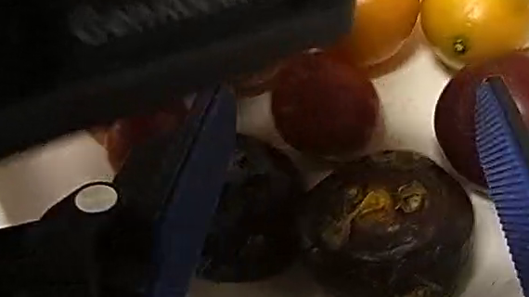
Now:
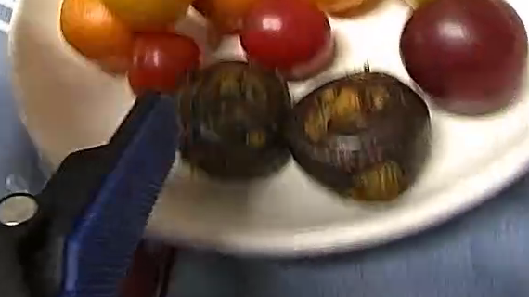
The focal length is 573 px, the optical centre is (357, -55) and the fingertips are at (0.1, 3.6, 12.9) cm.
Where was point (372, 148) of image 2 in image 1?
[406, 254]
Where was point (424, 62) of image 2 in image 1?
[467, 142]
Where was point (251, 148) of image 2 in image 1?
[255, 256]
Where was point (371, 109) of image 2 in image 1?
[404, 206]
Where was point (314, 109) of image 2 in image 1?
[333, 204]
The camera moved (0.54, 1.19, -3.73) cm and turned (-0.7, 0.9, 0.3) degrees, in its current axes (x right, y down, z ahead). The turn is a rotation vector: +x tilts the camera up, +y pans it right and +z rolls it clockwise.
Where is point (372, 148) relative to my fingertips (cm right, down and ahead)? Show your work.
Same point in image 1: (406, 254)
Lens distortion: too large to triangulate
Depth by eye ≈ 15.4 cm
Right of the camera ≈ 0.4 cm
Down from the camera ≈ 5.7 cm
Offset = (right, down, depth) − fingertips = (0.4, 5.7, 15.4) − (0.1, 3.6, 12.9) = (0.3, 2.1, 2.5) cm
Between the fingers? no
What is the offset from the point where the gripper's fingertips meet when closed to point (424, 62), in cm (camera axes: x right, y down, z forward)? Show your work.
Same point in image 1: (467, 142)
Lens distortion: too large to triangulate
Depth by eye ≈ 17.2 cm
Right of the camera = (x − centre x) × depth ÷ focal length = (424 − 357) × 17.2 ÷ 573 = 2.0 cm
Down from the camera = (y − centre y) × depth ÷ focal length = (62 − (-55)) × 17.2 ÷ 573 = 3.5 cm
Offset = (right, down, depth) − fingertips = (2.0, 3.5, 17.2) − (0.1, 3.6, 12.9) = (1.9, -0.1, 4.3) cm
Between the fingers? no
